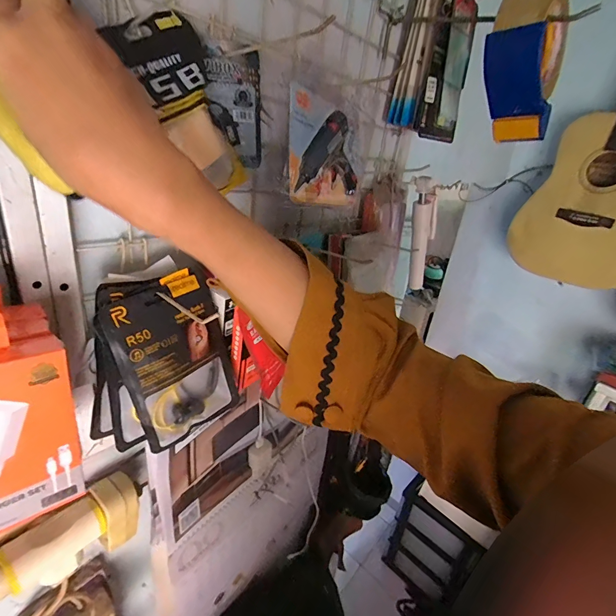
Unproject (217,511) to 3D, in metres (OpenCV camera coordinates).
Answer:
(-0.152, 0.344, 0.613)

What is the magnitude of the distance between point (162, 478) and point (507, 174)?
1480 mm

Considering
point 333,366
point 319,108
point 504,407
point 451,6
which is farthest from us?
point 451,6

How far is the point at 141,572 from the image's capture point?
0.58 m

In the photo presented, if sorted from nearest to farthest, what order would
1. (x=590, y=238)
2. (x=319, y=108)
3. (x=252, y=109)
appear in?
(x=252, y=109), (x=319, y=108), (x=590, y=238)

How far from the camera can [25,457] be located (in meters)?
0.24

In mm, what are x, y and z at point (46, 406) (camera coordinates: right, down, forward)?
(-171, 65, 238)

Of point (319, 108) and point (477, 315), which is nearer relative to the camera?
point (319, 108)

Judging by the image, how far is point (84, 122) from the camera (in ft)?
0.61

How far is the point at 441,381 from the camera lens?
0.28m

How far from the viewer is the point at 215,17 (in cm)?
33.9

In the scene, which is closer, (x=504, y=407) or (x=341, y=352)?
(x=504, y=407)

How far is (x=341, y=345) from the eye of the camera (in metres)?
0.29

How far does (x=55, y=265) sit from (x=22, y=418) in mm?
130

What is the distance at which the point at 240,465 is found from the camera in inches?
23.74

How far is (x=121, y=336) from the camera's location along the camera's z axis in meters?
0.30

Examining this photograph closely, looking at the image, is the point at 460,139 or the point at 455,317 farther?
the point at 455,317

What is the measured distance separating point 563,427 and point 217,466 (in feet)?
1.55

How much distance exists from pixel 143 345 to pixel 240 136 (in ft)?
0.75

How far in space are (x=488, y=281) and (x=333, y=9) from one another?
49.32 inches

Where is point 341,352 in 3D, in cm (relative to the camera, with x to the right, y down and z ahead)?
(2.7, 3.6, 29.0)

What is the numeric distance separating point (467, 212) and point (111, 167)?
147.1 cm

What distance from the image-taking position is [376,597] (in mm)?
1791
